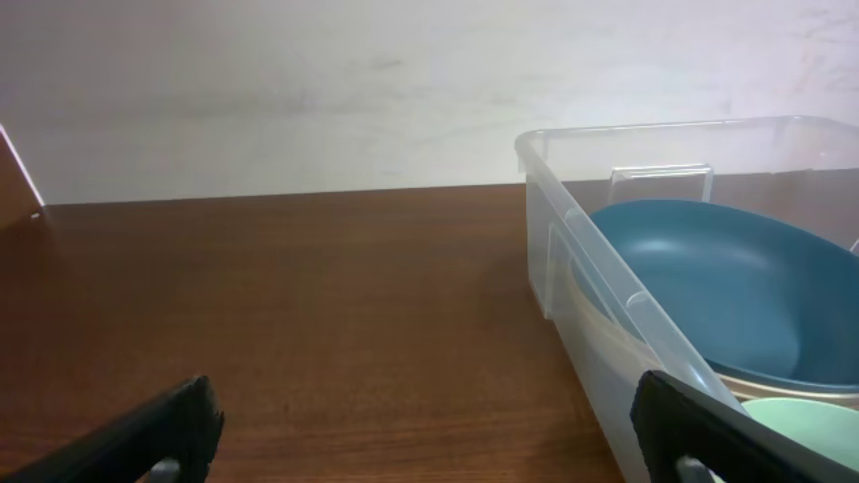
> Is the blue bowl @ (753,283) on the gripper's right or left side?
Right.
> Left or right of the gripper: the container @ (771,167)?
Right.
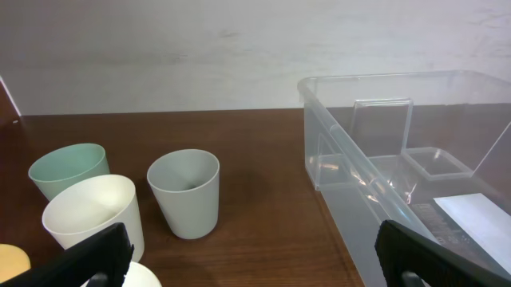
> Is the container @ (409,134) on the gripper's right or left side?
Right.
> Left or right of the gripper: the green cup @ (73,163)?
Left.
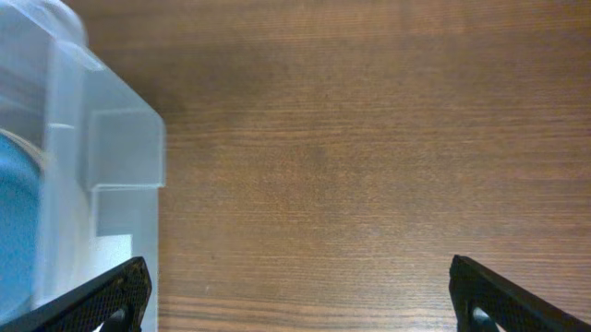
> Is the container @ (72,110) on the gripper's right or left side?
Left.
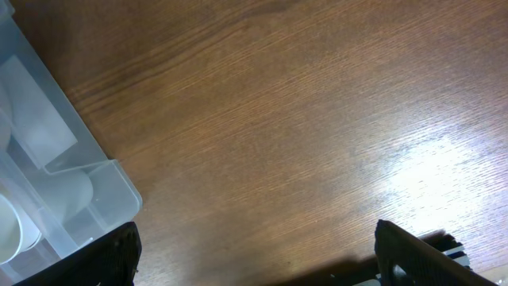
> Is the container @ (55,161) on the gripper's right or left side?
Left.
